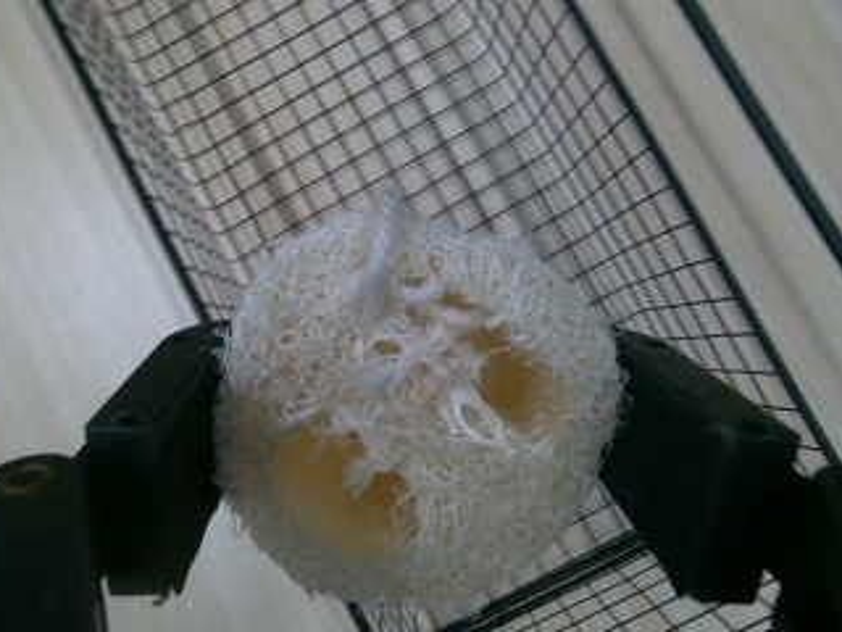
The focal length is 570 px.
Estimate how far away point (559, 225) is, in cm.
24.5
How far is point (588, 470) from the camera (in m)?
0.075
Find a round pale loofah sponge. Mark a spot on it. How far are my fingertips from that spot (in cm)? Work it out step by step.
Where the fingertips would meet: pixel (396, 359), depth ≈ 11.2 cm
Round pale loofah sponge: pixel (419, 396), depth ≈ 7.0 cm
Forward = object depth - fingertip depth = 7.0 - 11.2 = -4.2 cm
Right of the fingertips ≈ -0.1 cm
Down from the fingertips ≈ 0.1 cm
Straight-line distance = sqrt(forward^2 + right^2 + down^2) = sqrt((-4.2)^2 + (-0.1)^2 + 0.1^2) = 4.2 cm
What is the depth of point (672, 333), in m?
0.240
